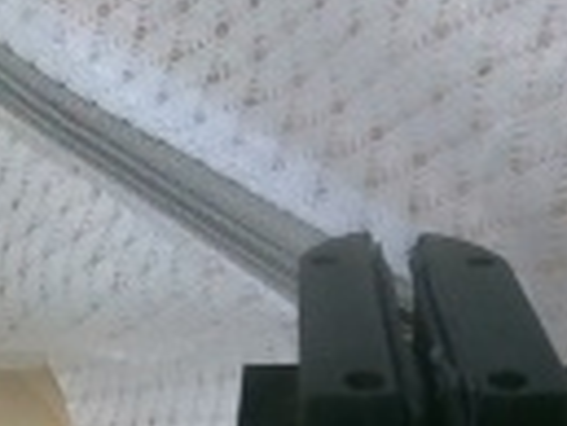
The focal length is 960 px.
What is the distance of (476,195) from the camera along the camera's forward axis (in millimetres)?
136

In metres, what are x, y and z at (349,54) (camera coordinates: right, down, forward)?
(0.010, -0.023, 0.142)

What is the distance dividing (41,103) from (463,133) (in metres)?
0.062

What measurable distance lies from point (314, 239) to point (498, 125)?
1.43 inches

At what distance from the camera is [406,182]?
0.132 m

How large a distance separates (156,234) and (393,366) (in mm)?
75

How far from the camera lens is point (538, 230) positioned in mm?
136

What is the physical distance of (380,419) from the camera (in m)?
0.075

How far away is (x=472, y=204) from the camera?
13.6 cm

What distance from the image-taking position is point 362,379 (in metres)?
0.078

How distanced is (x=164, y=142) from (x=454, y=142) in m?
0.042

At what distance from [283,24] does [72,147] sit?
3.6cm

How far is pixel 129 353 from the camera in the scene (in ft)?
0.580

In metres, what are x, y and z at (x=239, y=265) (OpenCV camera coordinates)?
(-0.006, 0.007, 0.133)

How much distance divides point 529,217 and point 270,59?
1.73 inches

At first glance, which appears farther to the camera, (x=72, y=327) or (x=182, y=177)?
(x=72, y=327)

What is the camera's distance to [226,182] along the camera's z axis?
5.12 inches

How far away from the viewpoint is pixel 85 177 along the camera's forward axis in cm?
15.2

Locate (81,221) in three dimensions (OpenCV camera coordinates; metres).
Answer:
(-0.033, 0.002, 0.160)
